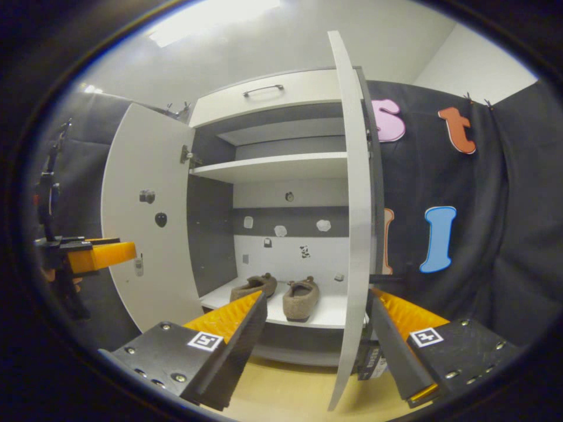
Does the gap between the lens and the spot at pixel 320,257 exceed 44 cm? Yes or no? Yes.
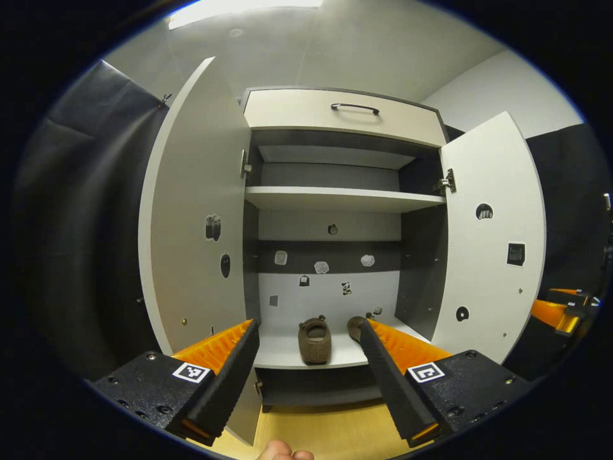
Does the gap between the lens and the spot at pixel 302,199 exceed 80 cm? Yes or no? No.
